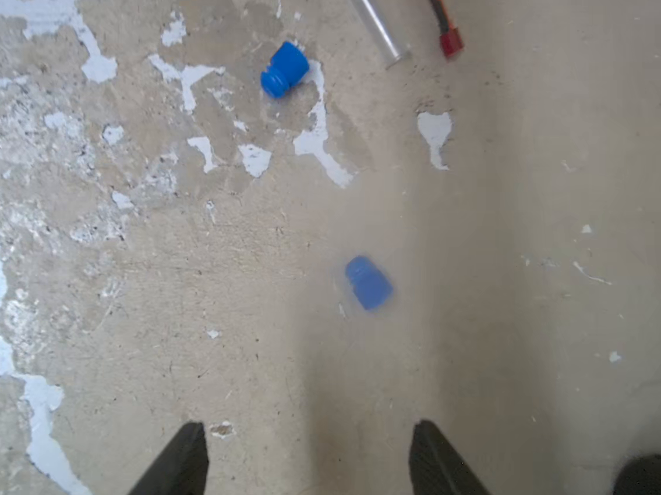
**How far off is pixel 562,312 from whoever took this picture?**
0.232 m

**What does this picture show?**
A worn beige surface with patches of white, on which lie small blue stopper-like pieces, part of a clear tube and a red-tipped item, with dark gripper fingers at the bottom edge.

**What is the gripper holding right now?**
Nothing

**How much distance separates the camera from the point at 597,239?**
0.243 m

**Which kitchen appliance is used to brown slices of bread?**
A toaster

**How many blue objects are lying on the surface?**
Two

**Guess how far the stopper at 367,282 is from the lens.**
0.183 m

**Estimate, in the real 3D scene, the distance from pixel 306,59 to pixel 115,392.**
0.153 m

